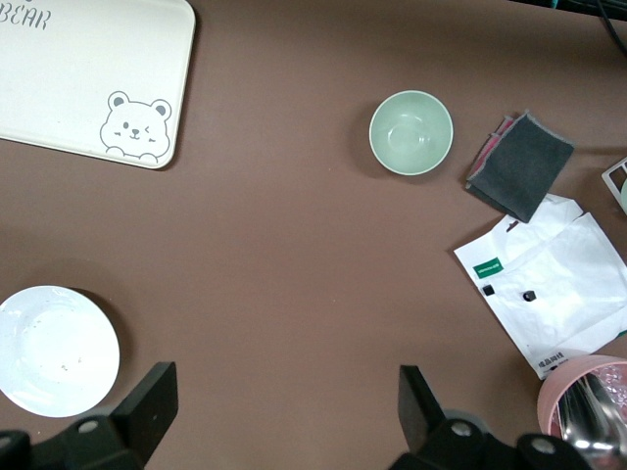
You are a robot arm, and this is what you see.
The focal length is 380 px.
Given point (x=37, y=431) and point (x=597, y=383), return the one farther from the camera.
point (x=37, y=431)
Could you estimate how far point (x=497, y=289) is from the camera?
23.9 inches
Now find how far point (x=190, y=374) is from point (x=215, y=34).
22.1 inches
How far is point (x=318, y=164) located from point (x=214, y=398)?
17.1 inches
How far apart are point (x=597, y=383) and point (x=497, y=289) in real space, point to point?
7.8 inches
